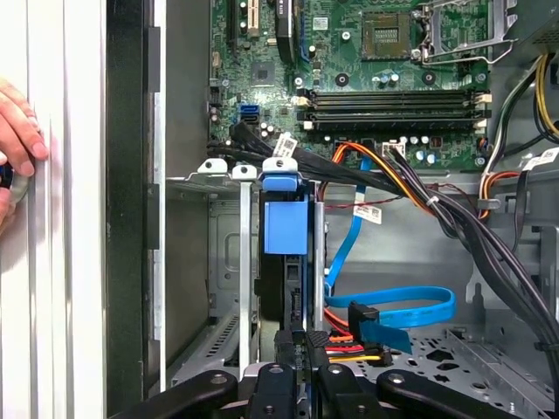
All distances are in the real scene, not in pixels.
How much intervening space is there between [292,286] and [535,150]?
0.268 m

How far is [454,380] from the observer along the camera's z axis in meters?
0.232

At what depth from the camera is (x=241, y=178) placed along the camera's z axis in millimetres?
174

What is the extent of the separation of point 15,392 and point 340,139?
0.419 meters

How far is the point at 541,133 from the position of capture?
27.3 centimetres

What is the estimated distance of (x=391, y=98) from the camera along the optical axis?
0.298 metres

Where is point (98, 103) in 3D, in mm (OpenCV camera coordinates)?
(-183, -112, 351)

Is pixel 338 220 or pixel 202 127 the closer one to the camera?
pixel 202 127

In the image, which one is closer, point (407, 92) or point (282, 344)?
point (282, 344)

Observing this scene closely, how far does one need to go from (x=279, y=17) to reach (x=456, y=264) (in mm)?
259

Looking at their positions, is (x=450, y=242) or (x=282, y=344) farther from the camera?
(x=450, y=242)

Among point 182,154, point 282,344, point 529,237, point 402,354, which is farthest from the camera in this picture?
point 529,237

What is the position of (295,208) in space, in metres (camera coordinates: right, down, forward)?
(0.009, -0.003, 0.173)

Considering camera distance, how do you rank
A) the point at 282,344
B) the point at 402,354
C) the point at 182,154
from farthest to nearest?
the point at 402,354
the point at 182,154
the point at 282,344

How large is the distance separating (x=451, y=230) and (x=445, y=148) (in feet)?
0.297

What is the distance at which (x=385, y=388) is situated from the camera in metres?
0.101

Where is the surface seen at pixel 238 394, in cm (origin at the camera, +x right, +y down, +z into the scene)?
(-1.2, 5.5, 10.5)

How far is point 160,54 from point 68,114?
0.806ft

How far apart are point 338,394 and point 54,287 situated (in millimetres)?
361

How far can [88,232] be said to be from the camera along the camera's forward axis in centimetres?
35.3

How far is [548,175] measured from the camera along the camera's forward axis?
0.718 ft

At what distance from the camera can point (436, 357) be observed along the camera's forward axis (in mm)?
269

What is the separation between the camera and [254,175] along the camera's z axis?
0.568 ft
